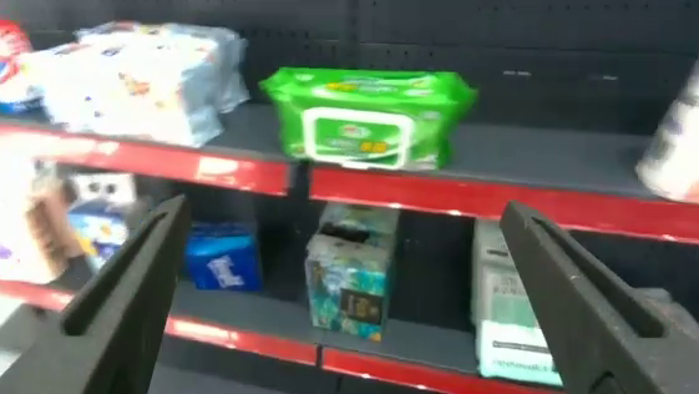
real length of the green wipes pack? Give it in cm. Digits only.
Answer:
19.3
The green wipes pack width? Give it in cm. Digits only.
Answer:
10.8
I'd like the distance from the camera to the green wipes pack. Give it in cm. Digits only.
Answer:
43.2
